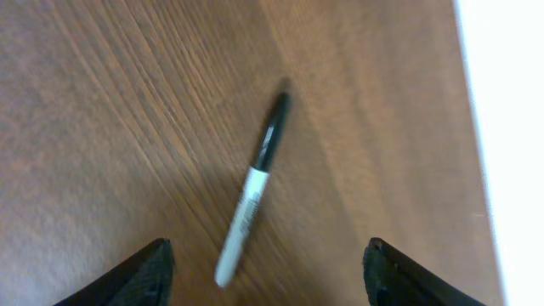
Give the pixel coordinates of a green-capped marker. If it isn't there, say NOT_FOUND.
NOT_FOUND
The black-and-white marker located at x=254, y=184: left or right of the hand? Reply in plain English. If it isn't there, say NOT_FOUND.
To line up with the black-and-white marker located at x=254, y=184, the gripper must shift left.
